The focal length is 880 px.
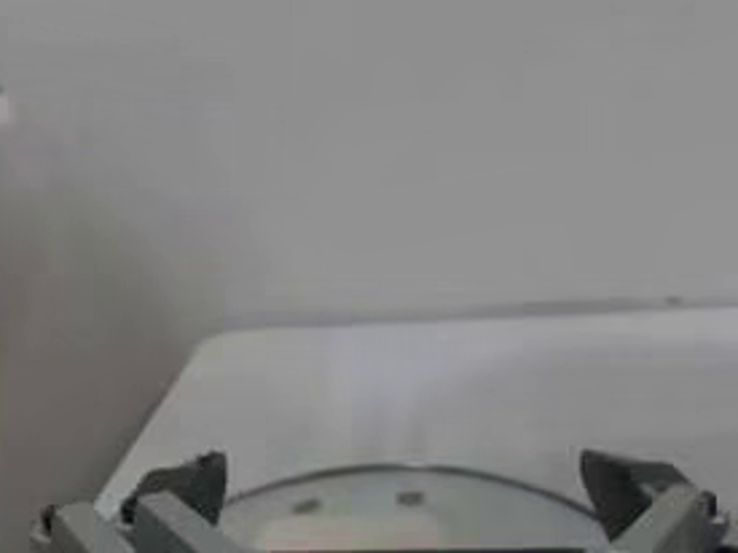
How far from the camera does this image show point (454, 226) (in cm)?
66.0

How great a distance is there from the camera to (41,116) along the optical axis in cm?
67.3

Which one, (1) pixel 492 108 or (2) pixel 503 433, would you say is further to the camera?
(1) pixel 492 108

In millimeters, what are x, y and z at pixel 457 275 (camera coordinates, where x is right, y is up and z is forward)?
(67, 1, 673)

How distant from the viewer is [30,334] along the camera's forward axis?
2.424 ft

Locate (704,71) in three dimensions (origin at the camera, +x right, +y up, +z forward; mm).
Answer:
(228, 140, 599)

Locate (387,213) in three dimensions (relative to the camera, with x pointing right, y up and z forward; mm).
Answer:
(14, 48, 663)

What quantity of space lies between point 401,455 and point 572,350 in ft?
0.548

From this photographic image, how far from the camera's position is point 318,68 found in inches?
24.92

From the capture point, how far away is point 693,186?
2.056 ft

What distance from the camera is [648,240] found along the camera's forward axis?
644mm

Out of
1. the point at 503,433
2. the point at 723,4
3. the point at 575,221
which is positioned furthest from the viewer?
the point at 575,221

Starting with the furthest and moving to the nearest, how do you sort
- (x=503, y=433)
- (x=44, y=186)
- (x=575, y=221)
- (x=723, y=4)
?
(x=44, y=186), (x=575, y=221), (x=723, y=4), (x=503, y=433)

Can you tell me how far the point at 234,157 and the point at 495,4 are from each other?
22.0cm

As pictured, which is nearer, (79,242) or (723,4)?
(723,4)

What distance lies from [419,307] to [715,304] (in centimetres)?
21.9

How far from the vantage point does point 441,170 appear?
647 millimetres

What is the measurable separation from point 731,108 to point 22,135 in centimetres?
52.4

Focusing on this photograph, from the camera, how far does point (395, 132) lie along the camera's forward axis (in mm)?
642

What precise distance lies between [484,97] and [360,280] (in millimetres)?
168

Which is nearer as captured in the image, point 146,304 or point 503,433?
point 503,433

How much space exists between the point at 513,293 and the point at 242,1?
29.3cm

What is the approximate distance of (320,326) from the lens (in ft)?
2.301
